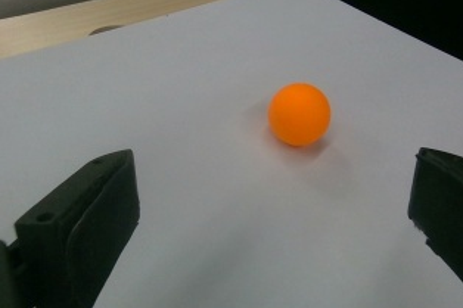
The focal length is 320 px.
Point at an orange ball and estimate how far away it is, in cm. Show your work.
Position in the image: (300, 111)
Edge pixels: (299, 83), (299, 145)
Size in pixels = 145 − 83 = 62 px
Real size ≈ 3.9 cm
Distance from the camera = focal length × real size ÷ size in pixels = 320 × 3.9 ÷ 62 = 20.1 cm
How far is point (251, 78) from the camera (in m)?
0.261
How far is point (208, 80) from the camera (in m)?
0.253
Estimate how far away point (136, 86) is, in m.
0.237
